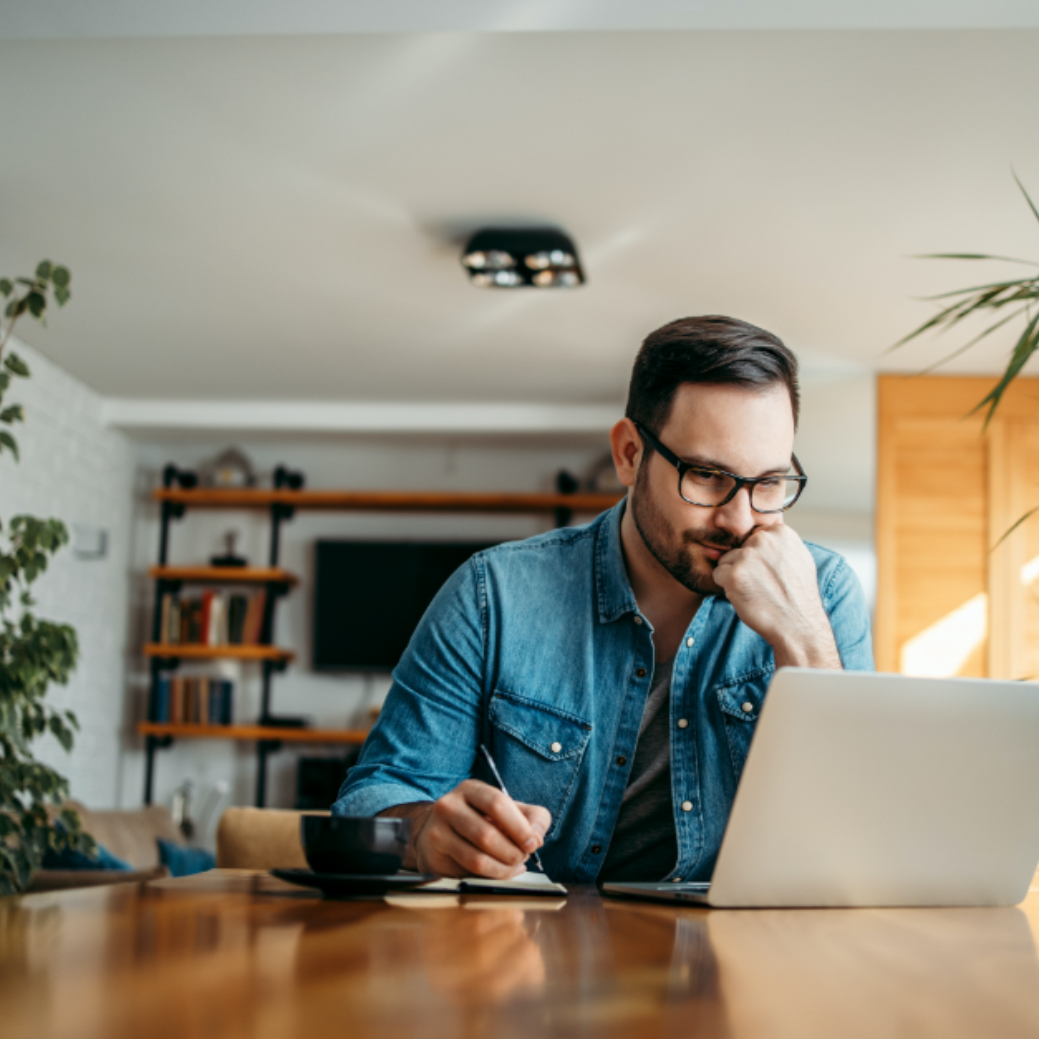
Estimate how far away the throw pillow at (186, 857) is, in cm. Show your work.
Edge pixels: (158, 851), (214, 866)
Physical size ≈ 22.8 cm
Apparent size = √((214 - 158)² + (866 - 851)²) = 58 px
Focal length ≈ 1180 px
Distance from the camera = focal length × physical size / apparent size = 1180 × 22.8 / 58 = 463.9 cm
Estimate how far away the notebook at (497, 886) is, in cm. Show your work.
Edge pixels: (416, 886), (567, 890)
Physical size ≈ 13.3 cm
Apparent size = √((567 - 416)² + (890 - 886)²) = 151 px
Distance from the camera = focal length × physical size / apparent size = 1180 × 13.3 / 151 = 103.9 cm
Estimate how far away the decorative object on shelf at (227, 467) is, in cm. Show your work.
Edge pixels: (198, 469), (254, 469)
Physical size ≈ 29.1 cm
Apparent size = 254 - 198 = 56 px
Distance from the camera = focal length × physical size / apparent size = 1180 × 29.1 / 56 = 613.2 cm
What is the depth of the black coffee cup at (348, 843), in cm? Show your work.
Edge pixels: (301, 839), (407, 844)
Physical size ≈ 8.2 cm
Apparent size = √((407 - 301)² + (844 - 839)²) = 106 px
Distance from the camera = focal length × physical size / apparent size = 1180 × 8.2 / 106 = 91.3 cm
